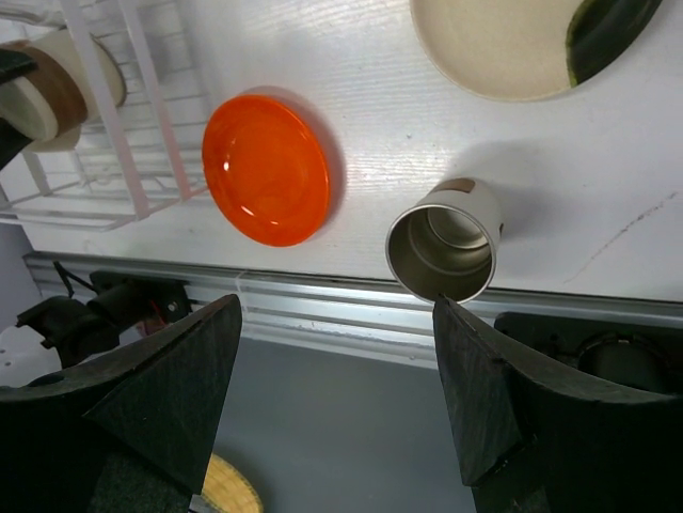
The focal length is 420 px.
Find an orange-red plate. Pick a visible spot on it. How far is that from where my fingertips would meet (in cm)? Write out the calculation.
Where the fingertips would meet: pixel (334, 306), depth ≈ 14.9 cm
Orange-red plate: pixel (267, 173), depth ≈ 42.0 cm
Ahead = object depth − fingertip depth = 42.0 − 14.9 = 27.1 cm
Right of the fingertips ≈ -7.7 cm
Down from the fingertips ≈ -9.9 cm
Total distance = √(ahead² + right² + down²) = √(27.1² + (-7.7)² + (-9.9)²) = 29.9 cm
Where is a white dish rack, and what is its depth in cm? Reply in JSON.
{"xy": [133, 165], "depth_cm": 36.8}
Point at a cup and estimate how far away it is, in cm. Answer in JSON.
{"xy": [442, 243], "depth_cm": 36.0}
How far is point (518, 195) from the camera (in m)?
0.33
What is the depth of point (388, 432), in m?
0.52
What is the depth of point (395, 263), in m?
0.32
